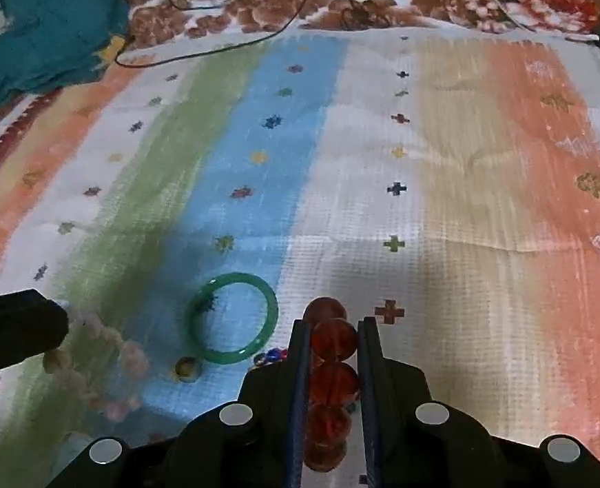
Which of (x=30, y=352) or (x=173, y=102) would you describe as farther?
(x=173, y=102)

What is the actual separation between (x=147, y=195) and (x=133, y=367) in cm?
18.8

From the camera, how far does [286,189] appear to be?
380mm

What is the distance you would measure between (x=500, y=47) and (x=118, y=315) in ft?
1.875

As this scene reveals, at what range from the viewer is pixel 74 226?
40.0 centimetres

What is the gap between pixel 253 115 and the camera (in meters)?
0.472

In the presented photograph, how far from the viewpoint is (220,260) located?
34.3cm

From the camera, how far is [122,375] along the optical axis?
0.287 meters

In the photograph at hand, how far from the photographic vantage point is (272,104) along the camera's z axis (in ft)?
1.580

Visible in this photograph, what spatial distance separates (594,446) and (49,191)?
0.581 m

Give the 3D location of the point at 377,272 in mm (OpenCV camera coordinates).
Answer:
(56, 21, 304)

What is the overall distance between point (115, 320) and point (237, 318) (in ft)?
0.351

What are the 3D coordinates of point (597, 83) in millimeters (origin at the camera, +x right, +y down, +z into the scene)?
(382, -209, 422)

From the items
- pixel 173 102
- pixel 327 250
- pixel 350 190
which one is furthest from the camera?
pixel 173 102

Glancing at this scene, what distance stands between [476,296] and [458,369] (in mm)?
56

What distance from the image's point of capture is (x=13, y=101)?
2.236 ft

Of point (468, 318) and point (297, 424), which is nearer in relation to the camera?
point (297, 424)

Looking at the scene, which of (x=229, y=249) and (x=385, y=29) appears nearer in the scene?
(x=229, y=249)

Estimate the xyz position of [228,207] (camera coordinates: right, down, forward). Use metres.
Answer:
(-0.065, -0.033, 0.380)

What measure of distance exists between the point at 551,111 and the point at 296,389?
45.4cm

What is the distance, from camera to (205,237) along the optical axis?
363 millimetres

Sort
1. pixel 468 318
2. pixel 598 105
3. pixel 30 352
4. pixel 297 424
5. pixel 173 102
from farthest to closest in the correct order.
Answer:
pixel 173 102 > pixel 598 105 > pixel 468 318 > pixel 30 352 > pixel 297 424

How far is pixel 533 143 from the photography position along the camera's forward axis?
1.200 feet
